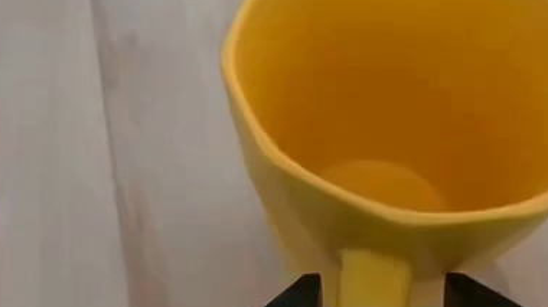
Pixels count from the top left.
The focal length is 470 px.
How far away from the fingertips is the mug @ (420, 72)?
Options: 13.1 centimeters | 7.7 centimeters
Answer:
7.7 centimeters
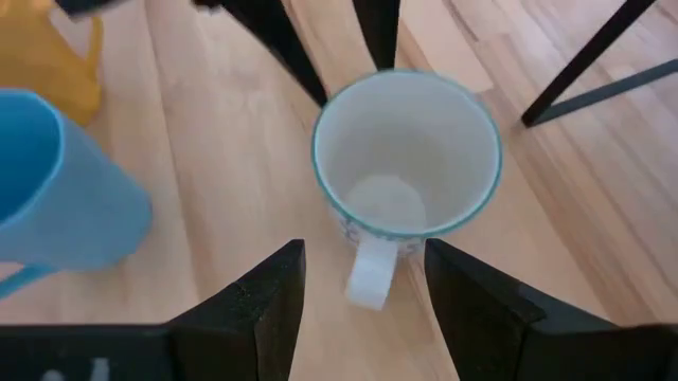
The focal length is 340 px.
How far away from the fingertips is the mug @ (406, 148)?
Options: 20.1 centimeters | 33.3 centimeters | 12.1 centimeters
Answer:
12.1 centimeters
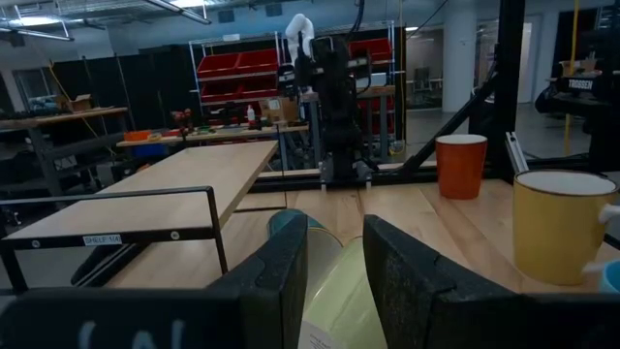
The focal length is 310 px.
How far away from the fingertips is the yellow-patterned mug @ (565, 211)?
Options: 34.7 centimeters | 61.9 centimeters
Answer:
34.7 centimeters
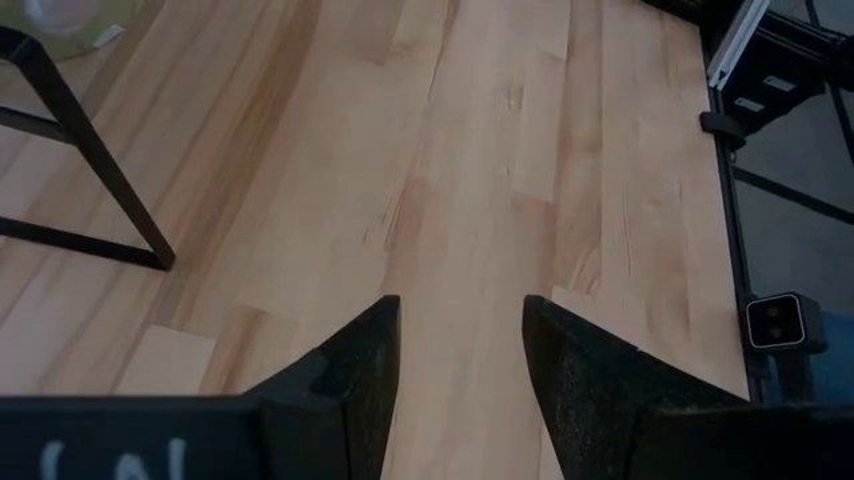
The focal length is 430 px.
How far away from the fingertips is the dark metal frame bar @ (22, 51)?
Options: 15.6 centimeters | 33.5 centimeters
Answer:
15.6 centimeters
